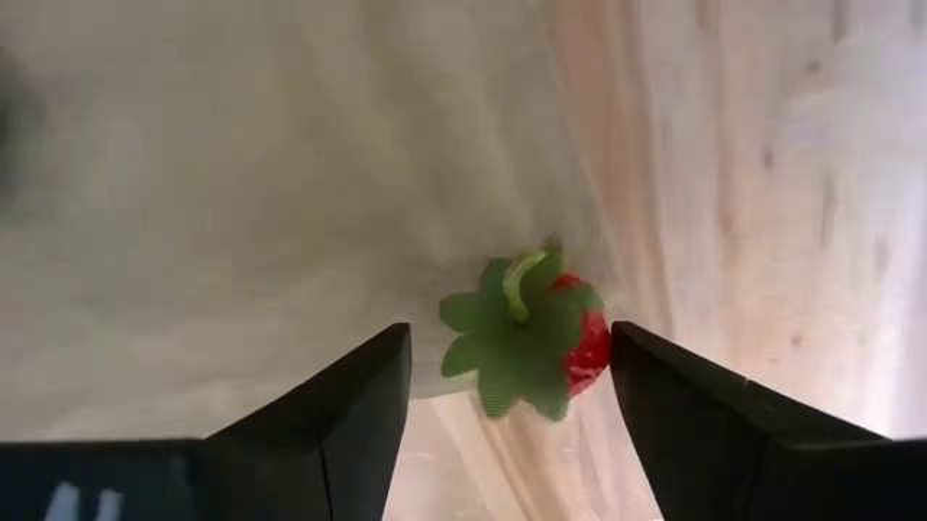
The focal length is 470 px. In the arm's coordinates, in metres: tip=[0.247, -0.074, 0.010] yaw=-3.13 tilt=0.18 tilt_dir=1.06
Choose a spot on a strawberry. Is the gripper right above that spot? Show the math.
Strawberry: pixel (529, 336)
Where the gripper would land: (515, 341)
Gap right in the image ≈ 0.003 m
Gap up in the image ≈ 0.003 m
Image right, in the arm's axes = (cos(yaw), sin(yaw)) = (cos(-3.13), sin(-3.13)) = (-1.000, -0.012)
Image up, in the arm's axes = (-sin(yaw), cos(yaw)) = (0.012, -1.000)
Move = gap right × image right + gap up × image up = 0.003 × (-1.000, -0.012) + 0.003 × (0.012, -1.000) = (-0.003, -0.003) m
New position = tip + move = (0.247, -0.074) + (-0.003, -0.003) = (0.244, -0.077) m
Length of the move = √((-0.003)² + (-0.003)²) = 0.004 m
Lined up (within 0.02 m)? 0.004 < 0.02, so yes
